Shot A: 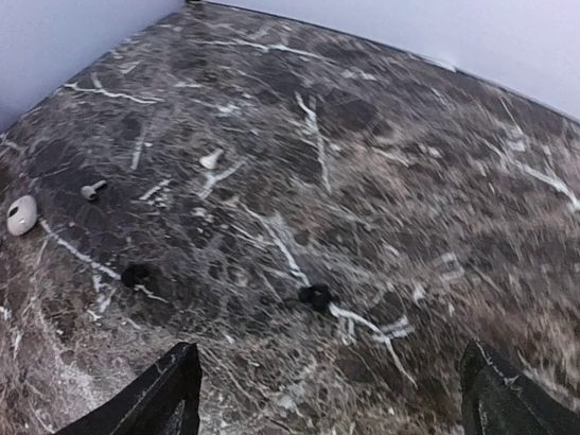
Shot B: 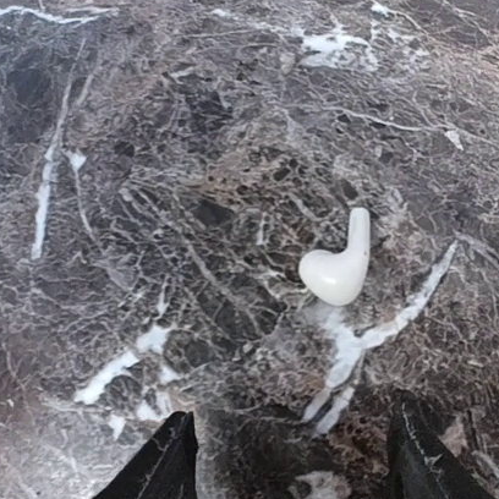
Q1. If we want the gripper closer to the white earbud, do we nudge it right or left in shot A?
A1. left

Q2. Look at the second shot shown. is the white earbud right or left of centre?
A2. right

